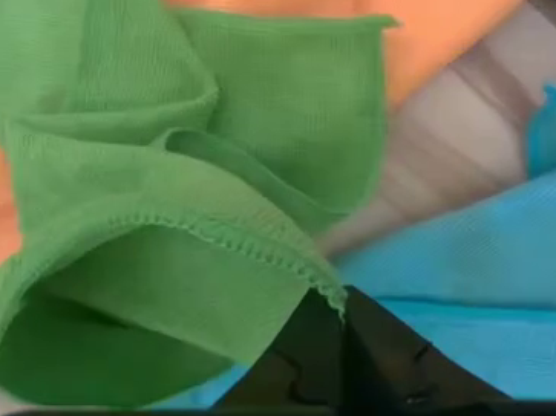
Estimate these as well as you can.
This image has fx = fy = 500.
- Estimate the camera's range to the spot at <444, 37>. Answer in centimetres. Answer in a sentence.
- The camera is separated from the spot at <444, 37> by 20.6 centimetres.
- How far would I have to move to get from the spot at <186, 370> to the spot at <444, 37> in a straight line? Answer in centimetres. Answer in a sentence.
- The spot at <444, 37> lies at a distance from the spot at <186, 370> of about 17.9 centimetres.
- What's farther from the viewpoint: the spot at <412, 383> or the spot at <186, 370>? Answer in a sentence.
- In terms of distance to the camera, between the spot at <412, 383> and the spot at <186, 370> the larger belongs to the spot at <186, 370>.
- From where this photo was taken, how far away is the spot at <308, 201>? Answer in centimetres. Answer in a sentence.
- The spot at <308, 201> appears at a camera distance of 21.8 centimetres.
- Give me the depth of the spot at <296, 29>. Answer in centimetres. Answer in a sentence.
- The camera is separated from the spot at <296, 29> by 20.8 centimetres.
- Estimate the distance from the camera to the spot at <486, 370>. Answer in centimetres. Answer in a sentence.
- From the lens, the spot at <486, 370> is about 23.3 centimetres away.
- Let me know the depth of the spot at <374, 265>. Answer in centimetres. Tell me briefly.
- The depth of the spot at <374, 265> is 23.4 centimetres.
